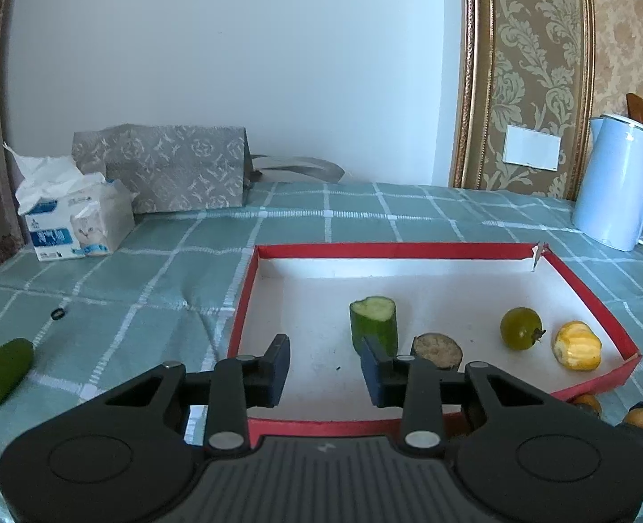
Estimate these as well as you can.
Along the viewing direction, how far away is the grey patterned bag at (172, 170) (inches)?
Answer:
17.3 in
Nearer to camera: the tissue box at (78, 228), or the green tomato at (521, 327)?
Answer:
the green tomato
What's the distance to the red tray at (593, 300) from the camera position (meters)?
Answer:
0.241 m
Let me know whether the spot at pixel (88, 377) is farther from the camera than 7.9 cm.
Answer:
yes
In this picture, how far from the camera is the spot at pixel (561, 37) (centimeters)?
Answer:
50.9 cm
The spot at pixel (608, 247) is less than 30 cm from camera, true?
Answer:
no
